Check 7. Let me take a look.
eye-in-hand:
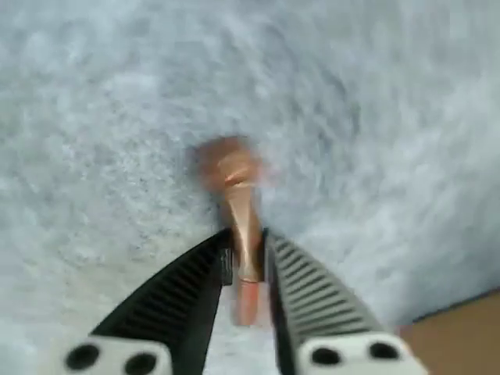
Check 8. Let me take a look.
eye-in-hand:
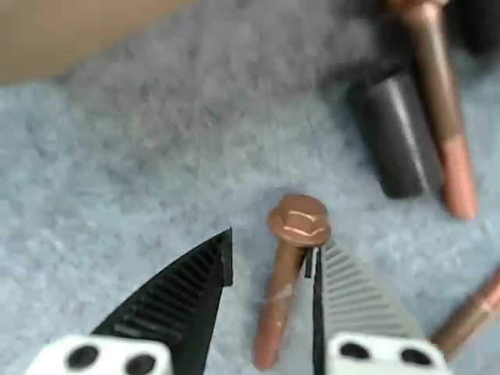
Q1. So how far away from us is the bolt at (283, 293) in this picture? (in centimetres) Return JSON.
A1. {"value_cm": 12.0}

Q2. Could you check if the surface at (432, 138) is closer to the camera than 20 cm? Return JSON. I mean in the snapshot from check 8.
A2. {"value": true}

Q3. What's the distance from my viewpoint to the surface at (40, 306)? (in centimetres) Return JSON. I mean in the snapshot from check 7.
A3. {"value_cm": 13.1}

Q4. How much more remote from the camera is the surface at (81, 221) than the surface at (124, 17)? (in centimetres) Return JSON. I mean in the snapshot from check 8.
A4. {"value_cm": 4.0}

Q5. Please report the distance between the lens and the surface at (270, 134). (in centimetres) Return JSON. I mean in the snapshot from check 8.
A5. {"value_cm": 10.7}

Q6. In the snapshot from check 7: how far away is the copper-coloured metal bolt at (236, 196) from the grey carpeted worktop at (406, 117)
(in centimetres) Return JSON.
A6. {"value_cm": 4.8}

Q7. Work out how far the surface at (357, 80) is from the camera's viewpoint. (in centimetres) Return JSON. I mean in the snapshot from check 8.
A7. {"value_cm": 9.7}

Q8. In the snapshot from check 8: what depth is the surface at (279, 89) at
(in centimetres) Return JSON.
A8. {"value_cm": 10.2}

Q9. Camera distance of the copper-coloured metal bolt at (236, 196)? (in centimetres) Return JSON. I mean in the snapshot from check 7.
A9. {"value_cm": 10.0}

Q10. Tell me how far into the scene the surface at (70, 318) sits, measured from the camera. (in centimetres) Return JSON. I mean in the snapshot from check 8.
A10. {"value_cm": 13.5}

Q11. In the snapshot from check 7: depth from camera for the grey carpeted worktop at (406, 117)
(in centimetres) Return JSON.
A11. {"value_cm": 8.6}

